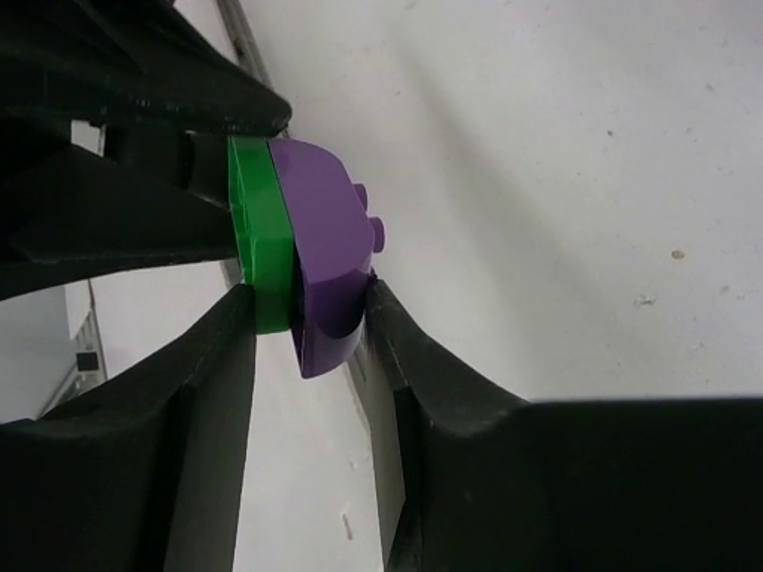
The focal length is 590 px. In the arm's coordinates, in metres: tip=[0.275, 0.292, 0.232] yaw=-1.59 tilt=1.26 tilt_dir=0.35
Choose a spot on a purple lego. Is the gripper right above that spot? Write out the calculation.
Purple lego: at (338, 242)
Where the gripper would land: (312, 294)
Gap right in the image ≈ 0.016 m
Gap up in the image ≈ 0.010 m
Image right, in the arm's axes = (cos(yaw), sin(yaw)) = (cos(-1.59), sin(-1.59)) = (-0.019, -1.000)
Image up, in the arm's axes = (-sin(yaw), cos(yaw)) = (1.000, -0.019)
Move = gap right × image right + gap up × image up = 0.016 × (-0.019, -1.000) + 0.010 × (1.000, -0.019) = (0.010, -0.016) m
New position = tip + move = (0.275, 0.292) + (0.010, -0.016) = (0.285, 0.276) m
Distance to move = √(0.010² + (-0.016)²) = 0.019 m
Lined up (within 0.02 m)? 0.019 < 0.02, so yes
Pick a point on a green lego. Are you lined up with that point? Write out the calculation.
Green lego: at (262, 224)
Where the gripper would land: (312, 294)
Gap right in the image ≈ 0.003 m
Gap up in the image ≈ 0.016 m
Image right, in the arm's axes = (cos(yaw), sin(yaw)) = (cos(-1.59), sin(-1.59)) = (-0.019, -1.000)
Image up, in the arm's axes = (-sin(yaw), cos(yaw)) = (1.000, -0.019)
Move = gap right × image right + gap up × image up = 0.003 × (-0.019, -1.000) + 0.016 × (1.000, -0.019) = (0.016, -0.003) m
New position = tip + move = (0.275, 0.292) + (0.016, -0.003) = (0.291, 0.289) m
Distance to move = √(0.016² + (-0.003)²) = 0.016 m
Lined up (within 0.02 m)? 0.016 < 0.02, so yes
